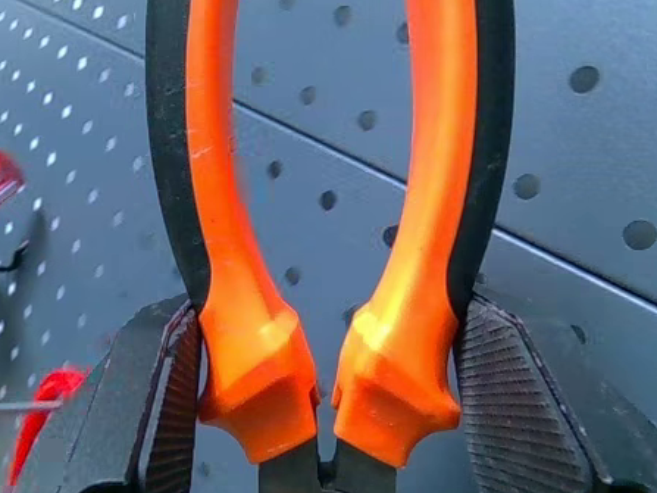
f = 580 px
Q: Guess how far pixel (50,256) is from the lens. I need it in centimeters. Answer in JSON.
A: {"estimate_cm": 27.1}
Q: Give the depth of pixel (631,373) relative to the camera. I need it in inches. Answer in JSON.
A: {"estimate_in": 4.9}
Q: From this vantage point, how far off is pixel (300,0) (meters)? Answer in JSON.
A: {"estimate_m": 0.187}
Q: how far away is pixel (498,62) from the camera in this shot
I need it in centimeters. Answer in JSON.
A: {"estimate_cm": 8.0}
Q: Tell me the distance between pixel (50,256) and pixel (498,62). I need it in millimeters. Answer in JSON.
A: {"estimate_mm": 250}
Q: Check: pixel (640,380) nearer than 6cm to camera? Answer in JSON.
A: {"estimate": false}
